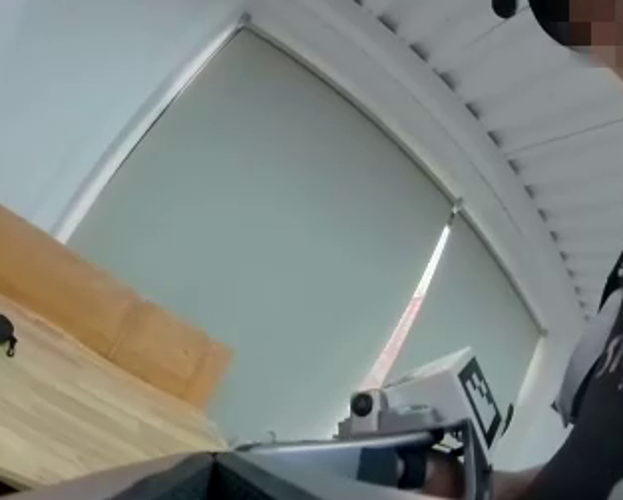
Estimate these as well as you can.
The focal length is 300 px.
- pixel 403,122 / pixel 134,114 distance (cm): 141
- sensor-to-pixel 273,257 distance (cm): 135
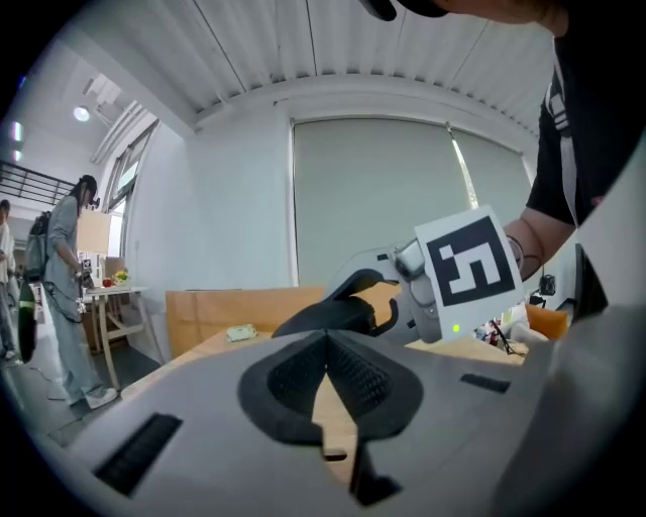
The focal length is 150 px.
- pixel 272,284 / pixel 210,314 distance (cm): 51
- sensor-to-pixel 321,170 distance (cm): 111
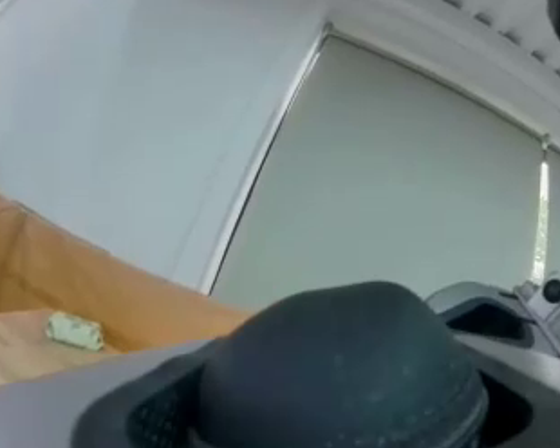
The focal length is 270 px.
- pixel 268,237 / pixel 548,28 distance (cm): 195
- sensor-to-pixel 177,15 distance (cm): 112
